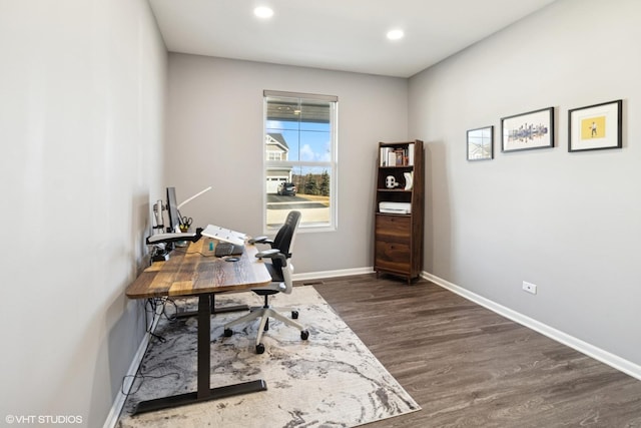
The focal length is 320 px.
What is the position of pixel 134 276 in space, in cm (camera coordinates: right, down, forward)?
(-125, 42, 218)

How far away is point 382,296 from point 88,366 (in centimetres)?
289

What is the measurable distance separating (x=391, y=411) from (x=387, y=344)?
785mm

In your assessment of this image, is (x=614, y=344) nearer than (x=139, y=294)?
No

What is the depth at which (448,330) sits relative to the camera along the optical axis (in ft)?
9.37

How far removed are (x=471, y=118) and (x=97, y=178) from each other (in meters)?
3.51

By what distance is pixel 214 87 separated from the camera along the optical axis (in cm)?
388

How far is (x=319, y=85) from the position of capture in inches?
168

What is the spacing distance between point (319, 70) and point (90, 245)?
11.9ft

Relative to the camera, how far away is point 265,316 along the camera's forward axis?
2.64 m

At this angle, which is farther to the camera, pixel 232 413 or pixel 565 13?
pixel 565 13

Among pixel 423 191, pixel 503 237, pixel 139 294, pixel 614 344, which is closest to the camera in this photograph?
pixel 139 294

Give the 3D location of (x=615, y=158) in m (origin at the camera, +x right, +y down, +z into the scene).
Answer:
(2.09, -0.39, 2.29)

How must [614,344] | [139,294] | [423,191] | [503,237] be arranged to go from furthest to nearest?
[423,191]
[503,237]
[614,344]
[139,294]

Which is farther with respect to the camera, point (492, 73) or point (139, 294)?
point (492, 73)

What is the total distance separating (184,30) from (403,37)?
2203 millimetres

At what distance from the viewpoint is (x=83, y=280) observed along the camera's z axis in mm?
1338

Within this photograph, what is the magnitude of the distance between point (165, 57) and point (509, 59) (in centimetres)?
355

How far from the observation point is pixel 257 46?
11.7ft

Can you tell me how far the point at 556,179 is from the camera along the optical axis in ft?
8.83

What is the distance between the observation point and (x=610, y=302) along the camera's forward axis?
235cm

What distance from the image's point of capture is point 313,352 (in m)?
2.44

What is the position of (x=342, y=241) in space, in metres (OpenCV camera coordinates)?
(0.30, 0.38, 4.49)
